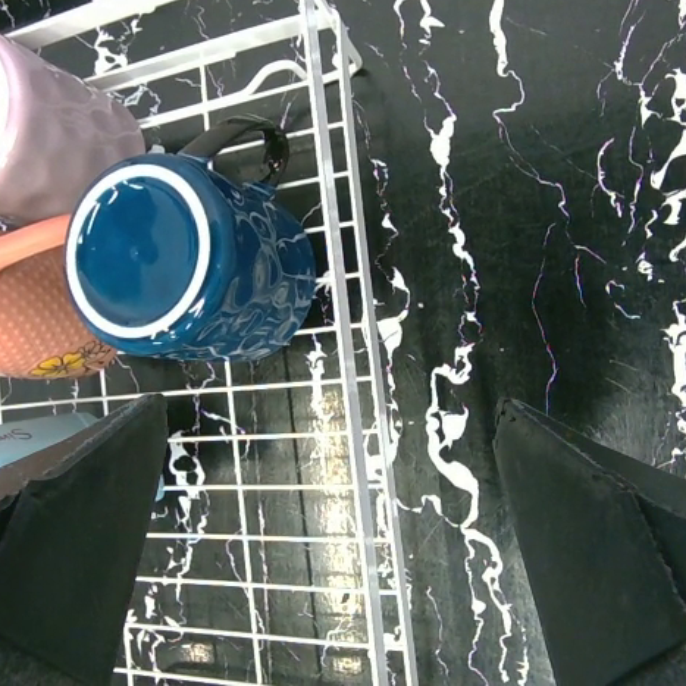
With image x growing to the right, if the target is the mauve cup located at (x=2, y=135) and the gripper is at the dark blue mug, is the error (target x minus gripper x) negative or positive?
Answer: Negative
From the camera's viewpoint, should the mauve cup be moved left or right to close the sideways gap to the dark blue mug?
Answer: Right
